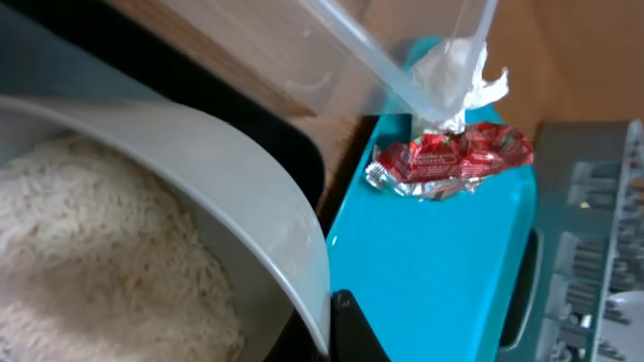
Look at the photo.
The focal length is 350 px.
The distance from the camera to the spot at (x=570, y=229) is 412 mm.
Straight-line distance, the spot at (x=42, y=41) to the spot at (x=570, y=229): 508 mm.
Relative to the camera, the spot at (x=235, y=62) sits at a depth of 208 mm.
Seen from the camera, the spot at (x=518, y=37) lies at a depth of 441 mm.
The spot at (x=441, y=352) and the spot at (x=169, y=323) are 314 mm apart.
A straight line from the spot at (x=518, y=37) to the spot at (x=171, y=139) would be 498 mm long.
